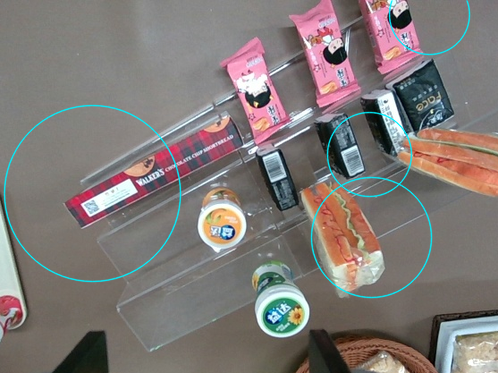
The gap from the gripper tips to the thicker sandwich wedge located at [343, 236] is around 21.9 cm.
